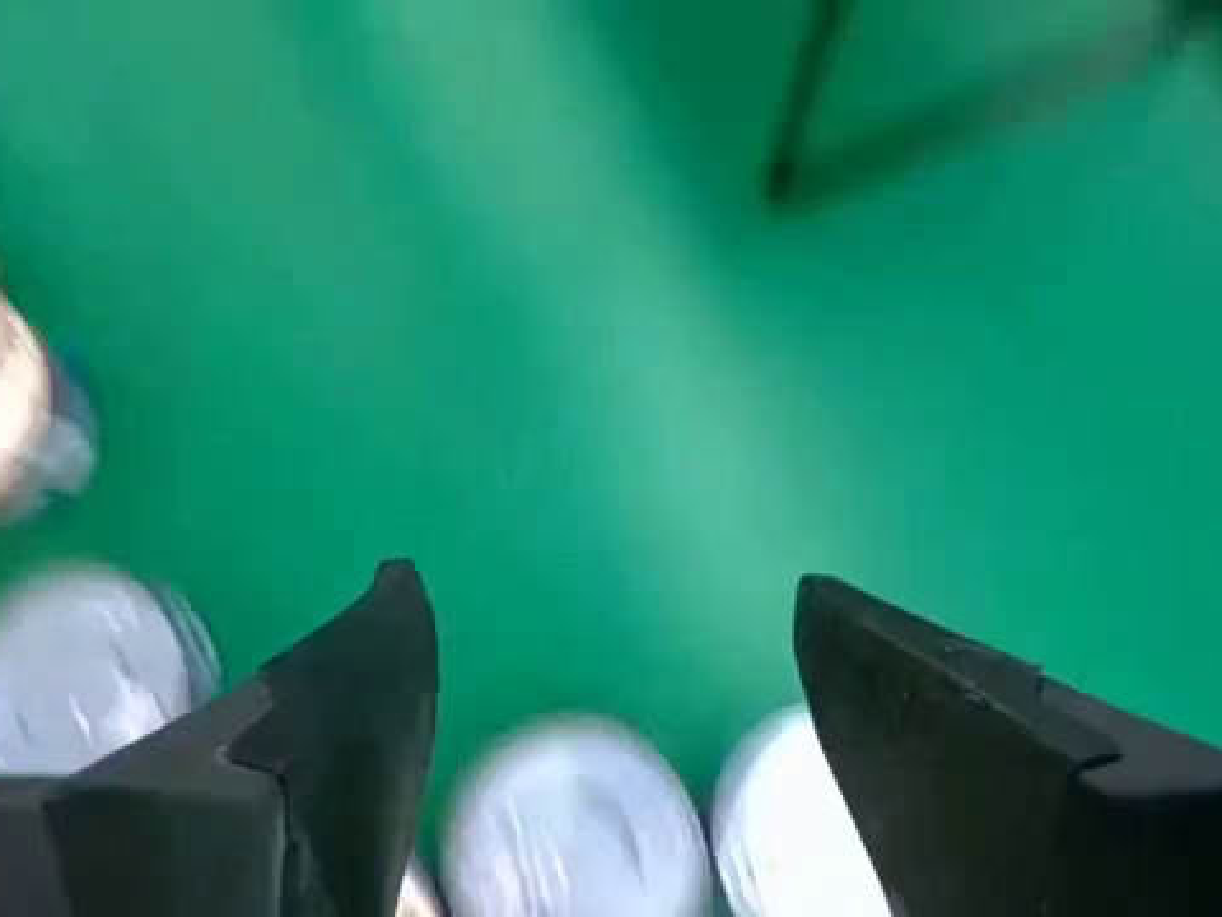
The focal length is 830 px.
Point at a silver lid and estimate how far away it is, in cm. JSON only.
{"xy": [576, 816], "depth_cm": 26.3}
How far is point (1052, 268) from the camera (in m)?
0.332
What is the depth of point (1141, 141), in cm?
34.2
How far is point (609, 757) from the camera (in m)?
0.267
